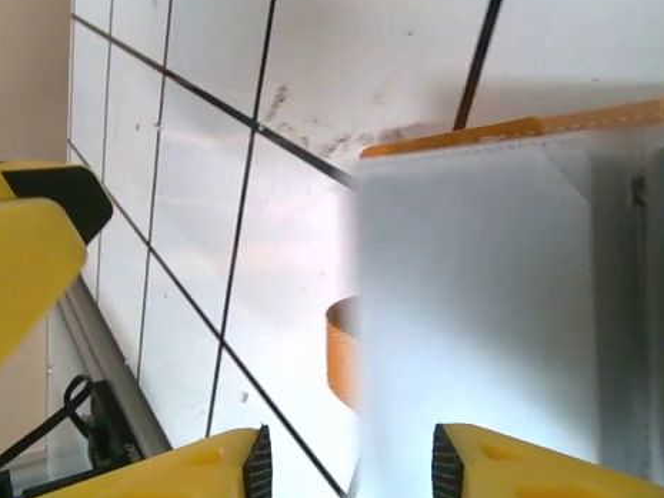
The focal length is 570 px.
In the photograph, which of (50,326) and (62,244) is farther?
(50,326)

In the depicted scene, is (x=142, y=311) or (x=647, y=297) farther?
(x=142, y=311)

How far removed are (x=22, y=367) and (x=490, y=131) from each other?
2.105 ft

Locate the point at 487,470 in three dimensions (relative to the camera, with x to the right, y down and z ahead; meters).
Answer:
(0.020, 0.029, 0.073)

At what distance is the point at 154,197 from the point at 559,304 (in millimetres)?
256

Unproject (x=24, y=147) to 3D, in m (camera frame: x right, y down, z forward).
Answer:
(-0.282, -0.093, 0.519)

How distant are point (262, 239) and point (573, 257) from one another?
0.139 meters

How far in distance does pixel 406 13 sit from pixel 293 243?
88 millimetres

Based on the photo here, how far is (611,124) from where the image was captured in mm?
103

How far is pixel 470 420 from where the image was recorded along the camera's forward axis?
0.131 meters

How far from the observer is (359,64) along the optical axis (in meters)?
0.166

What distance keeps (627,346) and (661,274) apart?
15 mm

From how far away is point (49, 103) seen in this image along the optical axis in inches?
20.16

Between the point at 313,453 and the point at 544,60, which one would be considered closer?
the point at 544,60

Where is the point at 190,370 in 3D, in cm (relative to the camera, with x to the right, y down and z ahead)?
(-7.3, 6.3, 29.4)

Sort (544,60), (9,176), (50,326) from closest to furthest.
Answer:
(544,60) < (9,176) < (50,326)

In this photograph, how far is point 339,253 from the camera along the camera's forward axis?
7.17 inches

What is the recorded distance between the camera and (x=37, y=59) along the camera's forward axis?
1.613 feet

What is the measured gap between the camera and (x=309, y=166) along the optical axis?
19.2cm

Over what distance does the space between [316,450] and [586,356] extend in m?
0.123

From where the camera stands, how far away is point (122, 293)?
0.386 meters

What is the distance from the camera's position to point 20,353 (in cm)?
61.4

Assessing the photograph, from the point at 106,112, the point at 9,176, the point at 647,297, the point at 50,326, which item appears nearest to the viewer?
the point at 647,297
